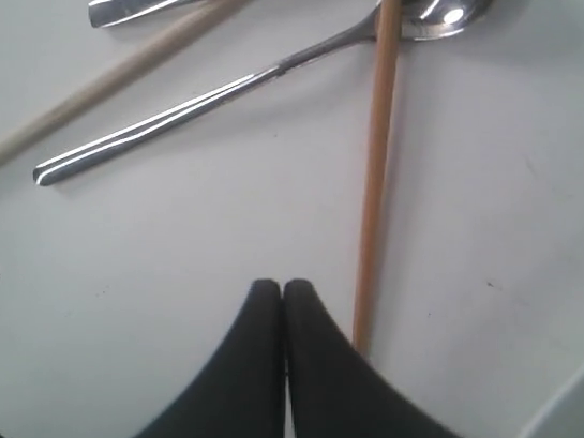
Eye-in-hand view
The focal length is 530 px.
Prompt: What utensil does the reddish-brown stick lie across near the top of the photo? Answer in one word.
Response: Spoon

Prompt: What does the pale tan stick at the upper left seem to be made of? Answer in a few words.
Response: Wood or bamboo

Prompt: Verify: the spot at pixel (476, 266) has smaller depth from the camera than the spot at pixel (64, 85). (yes/no)
Response: Yes.

Prompt: Give me the range from the camera to the spot at pixel (191, 81).
Response: 22.4 centimetres.

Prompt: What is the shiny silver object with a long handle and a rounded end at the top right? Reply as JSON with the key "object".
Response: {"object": "spoon"}

